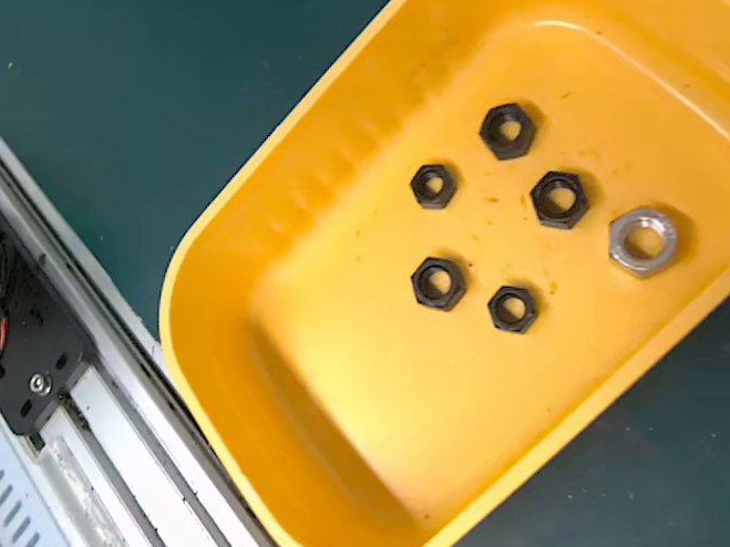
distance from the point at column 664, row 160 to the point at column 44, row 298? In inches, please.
Looks like 12.6 in.
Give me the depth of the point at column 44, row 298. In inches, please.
Its depth is about 16.2 in.
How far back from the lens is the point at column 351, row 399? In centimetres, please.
I'd estimate 35.7 cm.
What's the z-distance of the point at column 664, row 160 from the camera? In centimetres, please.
About 34.1 cm from the camera.
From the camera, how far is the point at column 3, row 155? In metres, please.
0.470 m.
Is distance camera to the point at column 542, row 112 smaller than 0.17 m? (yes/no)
no
